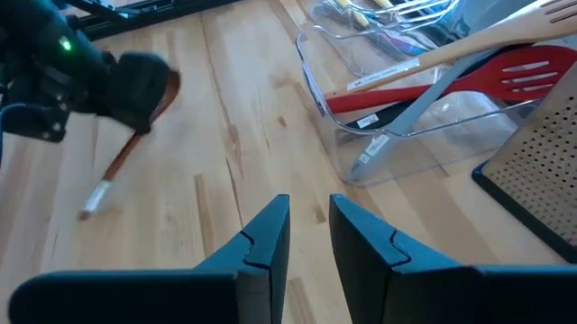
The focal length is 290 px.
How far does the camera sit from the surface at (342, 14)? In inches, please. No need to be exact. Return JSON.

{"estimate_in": 21}

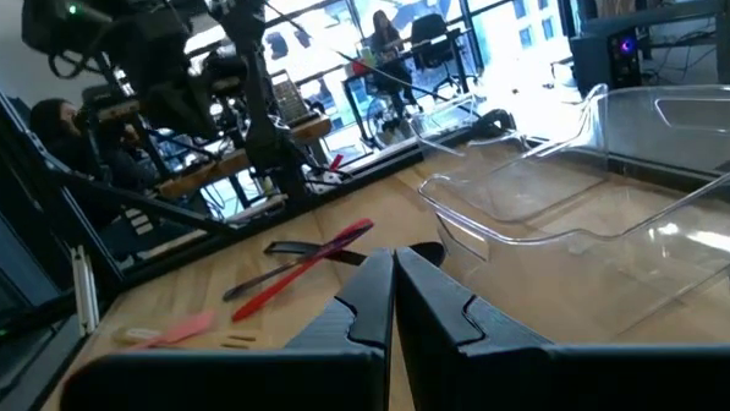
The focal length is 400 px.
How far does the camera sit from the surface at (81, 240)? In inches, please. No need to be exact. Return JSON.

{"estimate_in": 26}

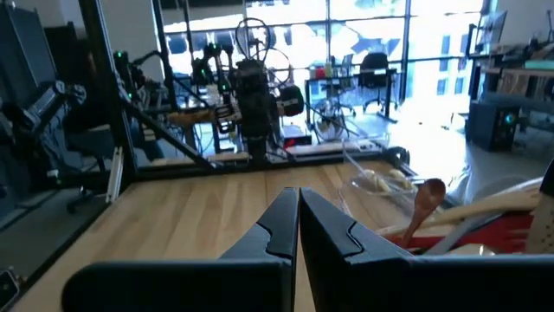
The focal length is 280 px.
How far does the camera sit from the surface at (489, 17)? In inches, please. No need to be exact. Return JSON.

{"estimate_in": 140}

